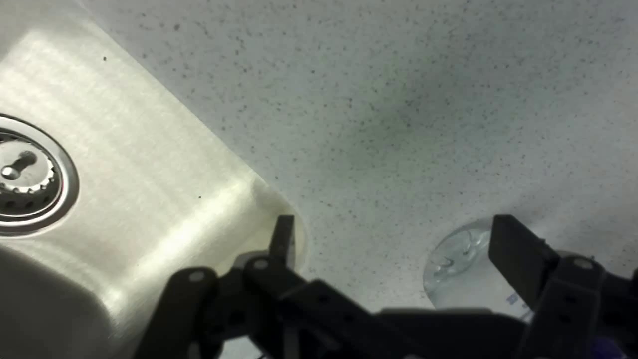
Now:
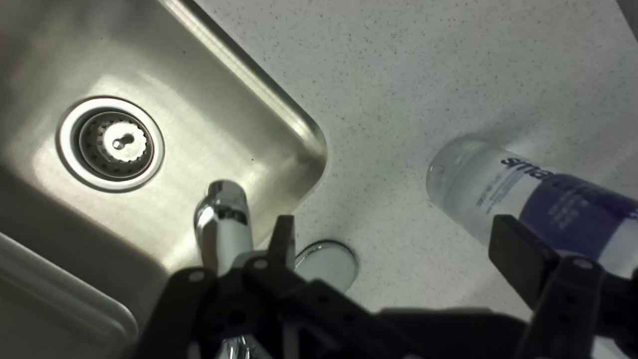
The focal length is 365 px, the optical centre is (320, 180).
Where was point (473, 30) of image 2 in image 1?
[509, 101]
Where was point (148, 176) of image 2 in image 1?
[57, 215]
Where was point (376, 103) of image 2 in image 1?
[375, 186]
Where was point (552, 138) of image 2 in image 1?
[567, 222]
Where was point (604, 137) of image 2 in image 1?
[619, 220]
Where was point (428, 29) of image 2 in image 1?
[455, 98]
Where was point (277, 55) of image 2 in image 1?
[245, 125]
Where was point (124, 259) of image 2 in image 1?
[27, 312]
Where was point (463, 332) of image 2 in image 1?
on the gripper
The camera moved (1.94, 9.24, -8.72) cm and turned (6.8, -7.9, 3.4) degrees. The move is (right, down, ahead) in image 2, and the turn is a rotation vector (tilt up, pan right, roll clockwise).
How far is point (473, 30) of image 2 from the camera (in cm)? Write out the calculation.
In image 1: (509, 101)
Lens distortion: small
Corrected for the turn = (509, 101) rotated by (-6.8, 7.9, -3.4) degrees = (569, 127)
Parallax in y = 127 − 30 = 97 px
Pixels from centre = 127 − 180 = -53 px
Depth = (focal length × move down − pixels from centre × move ahead) ÷ parallax = (365 × 9.24 − (-53) × (-8.72)) ÷ 97 = (3372.6 − 462.16) ÷ 97 = 2910.44 ÷ 97 = 30.0 cm
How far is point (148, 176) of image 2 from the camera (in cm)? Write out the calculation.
In image 1: (57, 215)
Lens distortion: small
Corrected for the turn = (57, 215) rotated by (-6.8, 7.9, -3.4) degrees = (126, 268)
Parallax in y = 268 − 176 = 92 px
Pixels from centre = 268 − 180 = 88 px
Depth = (focal length × move down − pixels from centre × move ahead) ÷ parallax = (365 × 9.24 − 88 × (-8.72)) ÷ 92 = (3372.6 − (-767.36)) ÷ 92 = 4139.96 ÷ 92 = 45.0 cm
